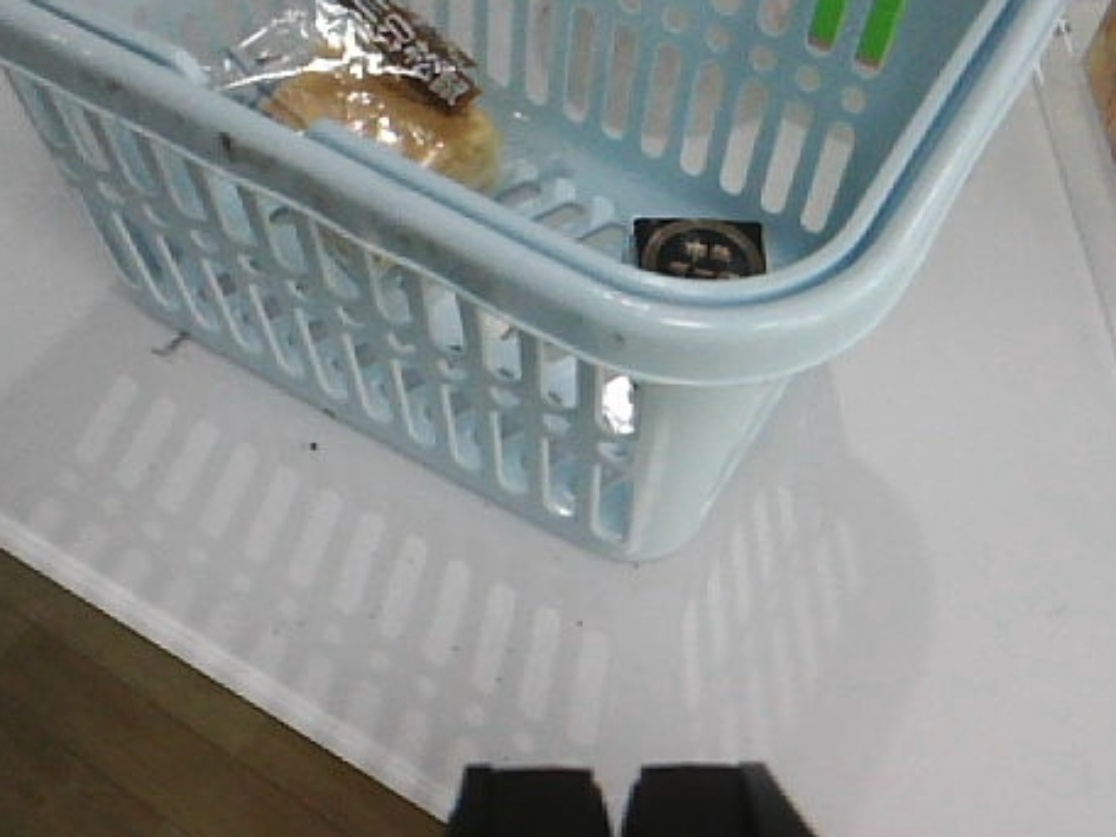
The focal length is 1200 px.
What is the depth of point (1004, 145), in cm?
57.2
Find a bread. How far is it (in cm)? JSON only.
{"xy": [395, 108], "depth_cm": 47.9}
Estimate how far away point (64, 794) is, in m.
1.119
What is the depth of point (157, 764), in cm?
114.0
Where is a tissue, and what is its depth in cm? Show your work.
Location: (698, 250)
Opposite edges: (635, 249), (764, 249)
Size in the image = 764 - 635 = 129 px
True size ≈ 5.3 cm
Depth = focal length × true size / size in the image = 1200 × 5.3 / 129 = 49.3 cm
